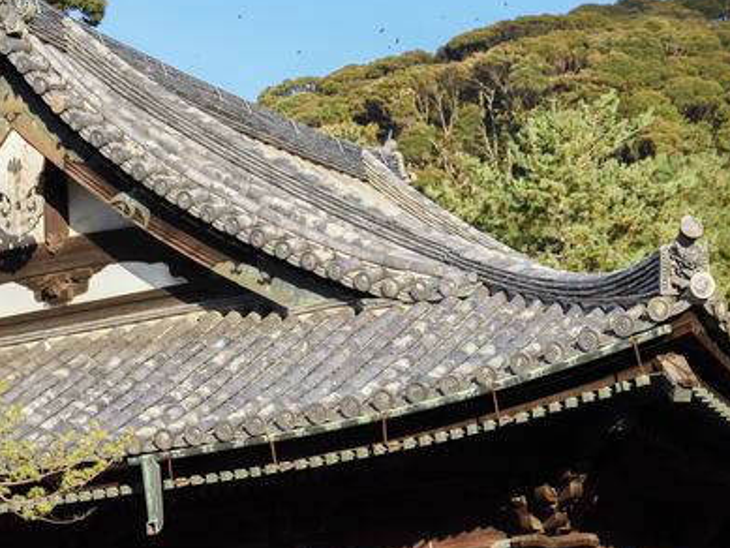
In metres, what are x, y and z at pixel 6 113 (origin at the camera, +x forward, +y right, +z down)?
(14.52, -2.92, -1.31)

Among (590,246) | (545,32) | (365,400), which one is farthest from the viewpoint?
(545,32)

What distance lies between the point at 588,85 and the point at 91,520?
173ft

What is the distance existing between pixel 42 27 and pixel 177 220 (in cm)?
340

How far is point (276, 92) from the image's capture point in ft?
223

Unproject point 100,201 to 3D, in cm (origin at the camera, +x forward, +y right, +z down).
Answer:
(1449, -214, -58)

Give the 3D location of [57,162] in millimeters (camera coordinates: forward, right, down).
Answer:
(14261, -2454, -890)

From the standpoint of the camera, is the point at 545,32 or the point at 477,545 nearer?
the point at 477,545

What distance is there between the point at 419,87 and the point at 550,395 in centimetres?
5337

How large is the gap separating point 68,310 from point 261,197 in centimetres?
183

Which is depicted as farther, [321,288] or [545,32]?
[545,32]

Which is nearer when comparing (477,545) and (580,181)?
(477,545)

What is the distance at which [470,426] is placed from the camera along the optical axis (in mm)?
11173

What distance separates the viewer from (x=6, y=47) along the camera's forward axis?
46.7ft

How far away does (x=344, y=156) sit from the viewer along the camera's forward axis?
20.0m

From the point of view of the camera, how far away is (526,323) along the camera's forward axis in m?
12.2

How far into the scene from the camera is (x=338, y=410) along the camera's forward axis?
11.2 meters

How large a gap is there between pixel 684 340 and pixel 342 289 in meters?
3.47

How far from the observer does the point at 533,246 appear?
1254 inches

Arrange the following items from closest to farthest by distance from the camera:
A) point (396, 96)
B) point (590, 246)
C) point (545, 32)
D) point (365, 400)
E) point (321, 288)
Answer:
point (365, 400) < point (321, 288) < point (590, 246) < point (396, 96) < point (545, 32)

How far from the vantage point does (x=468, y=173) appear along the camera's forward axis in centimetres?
4361

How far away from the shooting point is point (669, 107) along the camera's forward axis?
6284 cm

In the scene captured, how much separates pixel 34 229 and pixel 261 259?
6.84 feet
